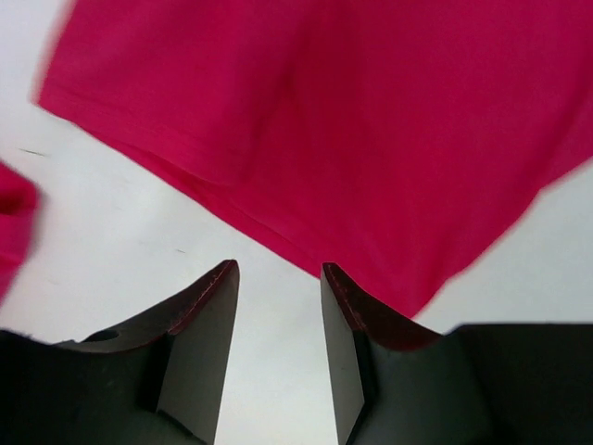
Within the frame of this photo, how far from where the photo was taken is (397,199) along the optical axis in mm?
235

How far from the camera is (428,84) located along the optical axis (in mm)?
204

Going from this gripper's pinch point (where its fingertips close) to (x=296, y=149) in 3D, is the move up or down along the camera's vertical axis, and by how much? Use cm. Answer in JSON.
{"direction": "up", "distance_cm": 6.6}

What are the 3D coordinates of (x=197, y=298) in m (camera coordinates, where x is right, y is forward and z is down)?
(-0.026, 0.101, 0.020)

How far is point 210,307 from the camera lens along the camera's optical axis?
0.101 m

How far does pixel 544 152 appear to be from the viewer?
0.722ft

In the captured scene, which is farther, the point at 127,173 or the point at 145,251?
the point at 145,251

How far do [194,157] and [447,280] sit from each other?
196 mm

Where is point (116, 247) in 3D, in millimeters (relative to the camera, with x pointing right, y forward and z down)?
(-132, 268, 14)

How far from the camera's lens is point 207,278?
0.393 feet

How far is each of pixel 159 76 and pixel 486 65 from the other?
0.603 ft

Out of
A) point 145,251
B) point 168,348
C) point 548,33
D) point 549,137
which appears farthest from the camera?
point 145,251

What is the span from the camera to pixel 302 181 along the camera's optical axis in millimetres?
235

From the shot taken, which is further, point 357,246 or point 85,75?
point 357,246

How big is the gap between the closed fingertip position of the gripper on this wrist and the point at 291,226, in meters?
0.102

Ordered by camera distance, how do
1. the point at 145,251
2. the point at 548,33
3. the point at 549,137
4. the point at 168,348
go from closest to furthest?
the point at 168,348
the point at 548,33
the point at 549,137
the point at 145,251

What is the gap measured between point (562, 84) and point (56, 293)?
0.380 meters

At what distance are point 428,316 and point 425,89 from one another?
0.569 feet

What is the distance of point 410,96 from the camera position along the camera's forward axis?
0.682ft

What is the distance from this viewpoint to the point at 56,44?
20.2 cm

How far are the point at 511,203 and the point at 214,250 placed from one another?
0.676ft

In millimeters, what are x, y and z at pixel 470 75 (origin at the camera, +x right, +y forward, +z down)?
(99, 200, -85)

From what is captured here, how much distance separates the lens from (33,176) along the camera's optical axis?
0.244m

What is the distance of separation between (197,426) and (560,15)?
0.245 metres

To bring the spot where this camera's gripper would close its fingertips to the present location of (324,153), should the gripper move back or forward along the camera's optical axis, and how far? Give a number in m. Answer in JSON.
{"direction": "forward", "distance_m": 0.076}

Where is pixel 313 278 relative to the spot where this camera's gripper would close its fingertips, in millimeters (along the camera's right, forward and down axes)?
(21, 124, 21)

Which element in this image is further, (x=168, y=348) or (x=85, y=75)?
(x=85, y=75)
